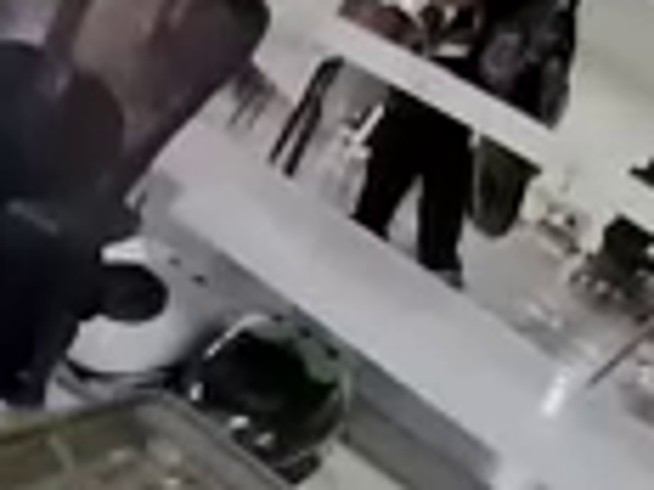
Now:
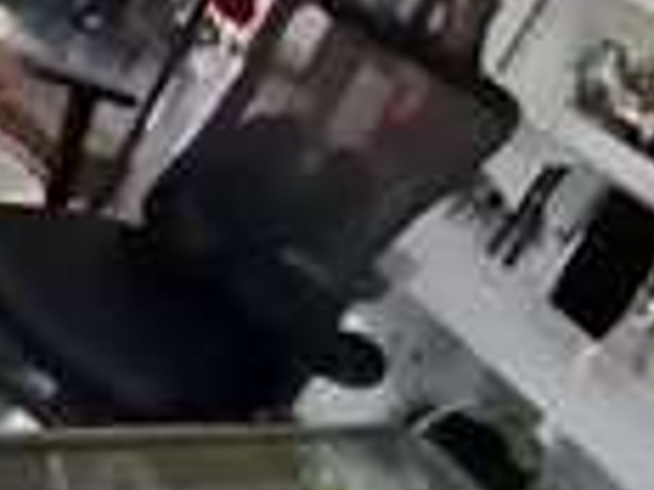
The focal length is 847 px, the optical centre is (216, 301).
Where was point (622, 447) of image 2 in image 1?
[409, 350]
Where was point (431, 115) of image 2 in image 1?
[189, 21]
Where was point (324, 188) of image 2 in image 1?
[68, 118]
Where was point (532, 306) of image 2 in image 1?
[309, 209]
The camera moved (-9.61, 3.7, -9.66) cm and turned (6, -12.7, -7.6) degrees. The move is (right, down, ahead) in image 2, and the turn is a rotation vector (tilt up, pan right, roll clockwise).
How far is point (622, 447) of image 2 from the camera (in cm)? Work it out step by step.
Same point in image 1: (409, 350)
Lens distortion: too large to triangulate
Estimated depth ~ 135.2 cm
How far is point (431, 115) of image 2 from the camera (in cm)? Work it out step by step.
Same point in image 1: (189, 21)
Lens distortion: too large to triangulate
Estimated depth ~ 138.1 cm
